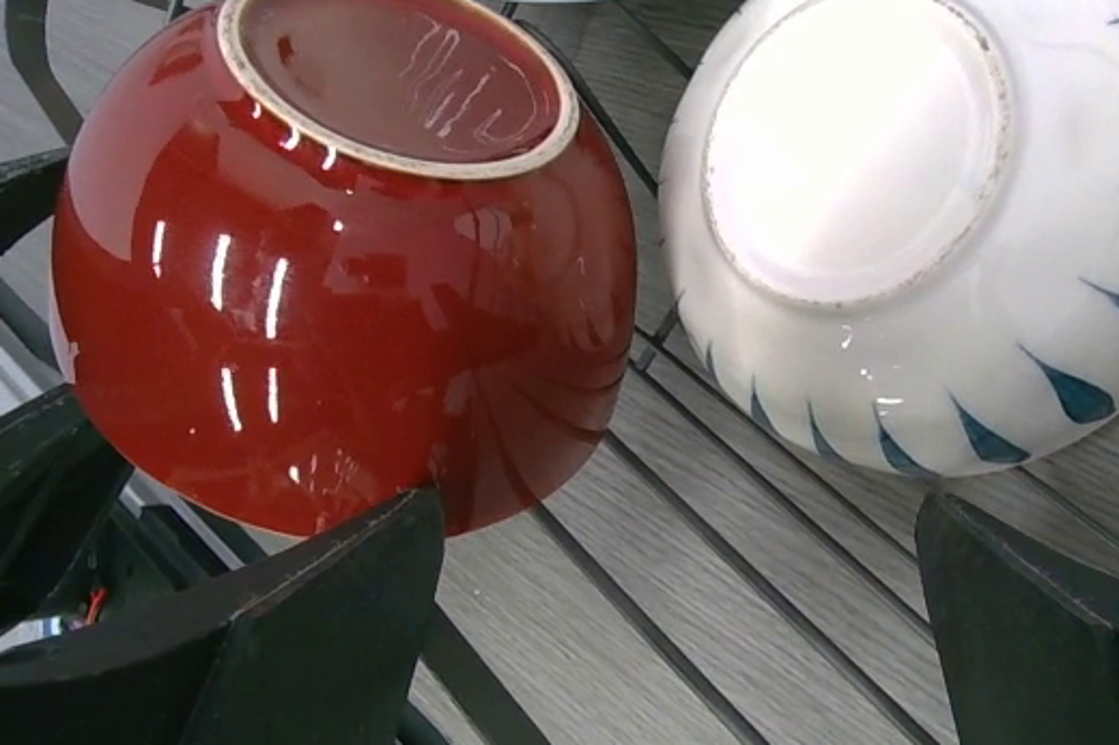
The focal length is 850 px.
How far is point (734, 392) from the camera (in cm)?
15.8
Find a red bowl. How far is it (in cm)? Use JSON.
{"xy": [347, 244], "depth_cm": 12.8}
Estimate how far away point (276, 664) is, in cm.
9.2
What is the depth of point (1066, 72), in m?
0.123
